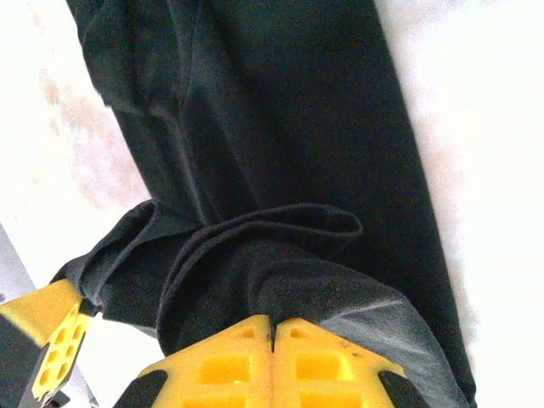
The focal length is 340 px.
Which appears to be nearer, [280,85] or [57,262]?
[280,85]

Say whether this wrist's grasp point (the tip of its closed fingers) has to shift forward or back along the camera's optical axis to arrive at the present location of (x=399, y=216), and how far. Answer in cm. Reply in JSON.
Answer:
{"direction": "forward", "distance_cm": 8.3}

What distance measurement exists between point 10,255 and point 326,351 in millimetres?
722

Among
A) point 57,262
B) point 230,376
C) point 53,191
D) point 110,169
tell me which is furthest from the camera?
point 57,262

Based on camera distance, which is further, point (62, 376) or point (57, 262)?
point (57, 262)

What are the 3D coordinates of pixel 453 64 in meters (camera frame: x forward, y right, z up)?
(0.140, 0.077, 0.061)

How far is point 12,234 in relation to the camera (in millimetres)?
546

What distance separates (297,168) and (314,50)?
0.214 ft

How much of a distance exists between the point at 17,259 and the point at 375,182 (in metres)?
0.68

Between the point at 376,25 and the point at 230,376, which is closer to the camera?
the point at 230,376

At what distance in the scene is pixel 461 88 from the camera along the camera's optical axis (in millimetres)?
142

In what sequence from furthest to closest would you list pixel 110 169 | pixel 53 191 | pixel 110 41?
pixel 53 191 → pixel 110 169 → pixel 110 41

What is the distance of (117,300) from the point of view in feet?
0.52

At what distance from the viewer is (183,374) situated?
0.06 meters

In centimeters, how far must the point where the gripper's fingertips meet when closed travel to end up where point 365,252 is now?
11.4

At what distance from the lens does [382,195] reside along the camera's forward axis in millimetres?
178

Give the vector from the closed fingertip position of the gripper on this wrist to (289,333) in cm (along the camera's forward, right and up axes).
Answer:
(-1.4, 0.3, 0.5)

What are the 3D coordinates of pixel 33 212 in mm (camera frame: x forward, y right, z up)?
(458, -330, -6)

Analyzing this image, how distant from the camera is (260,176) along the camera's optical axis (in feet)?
0.68

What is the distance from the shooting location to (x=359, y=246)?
19.3 cm

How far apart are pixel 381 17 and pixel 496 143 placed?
7.5 cm

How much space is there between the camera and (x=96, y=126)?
299 mm

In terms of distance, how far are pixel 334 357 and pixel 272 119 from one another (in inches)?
6.05

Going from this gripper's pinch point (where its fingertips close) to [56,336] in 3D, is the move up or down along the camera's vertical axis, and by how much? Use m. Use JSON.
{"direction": "down", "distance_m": 0.039}

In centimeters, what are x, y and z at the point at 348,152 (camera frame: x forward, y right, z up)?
(18.0, 4.1, 3.0)

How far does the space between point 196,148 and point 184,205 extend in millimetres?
58

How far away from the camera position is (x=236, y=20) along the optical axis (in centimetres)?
18.5
